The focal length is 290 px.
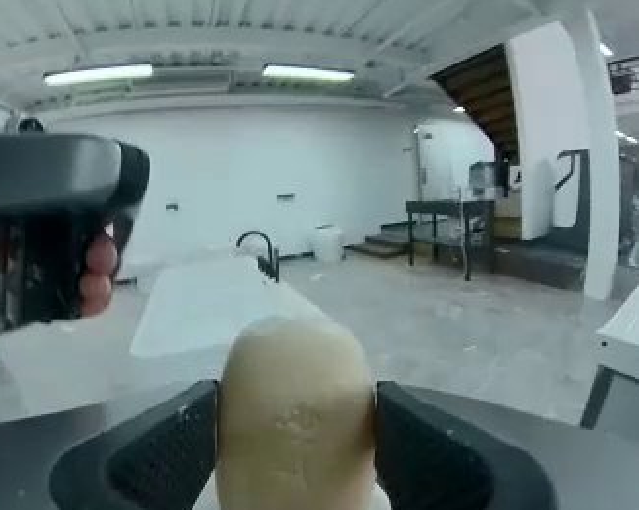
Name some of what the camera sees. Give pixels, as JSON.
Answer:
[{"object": "bar", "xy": [292, 432]}]

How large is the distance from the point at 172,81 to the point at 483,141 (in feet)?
17.90

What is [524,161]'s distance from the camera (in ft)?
9.18

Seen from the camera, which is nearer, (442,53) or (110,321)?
(110,321)

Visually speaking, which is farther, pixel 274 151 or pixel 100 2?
pixel 274 151

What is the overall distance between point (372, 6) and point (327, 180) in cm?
267.5

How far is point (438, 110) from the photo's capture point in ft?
17.55

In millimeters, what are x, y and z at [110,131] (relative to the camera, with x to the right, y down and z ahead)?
(-2831, -1672, 3250)

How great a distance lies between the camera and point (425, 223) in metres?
4.90

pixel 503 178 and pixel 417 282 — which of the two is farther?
pixel 503 178

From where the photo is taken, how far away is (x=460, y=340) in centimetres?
195.4

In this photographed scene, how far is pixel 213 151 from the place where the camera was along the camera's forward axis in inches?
153.45

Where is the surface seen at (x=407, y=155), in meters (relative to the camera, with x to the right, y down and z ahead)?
(1.671, -1.856, 5.287)

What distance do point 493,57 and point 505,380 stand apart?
376.8cm

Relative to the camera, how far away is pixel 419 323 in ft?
7.43

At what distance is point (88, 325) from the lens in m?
2.31

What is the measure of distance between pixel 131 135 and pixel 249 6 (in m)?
2.40

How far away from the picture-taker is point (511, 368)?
1.56m
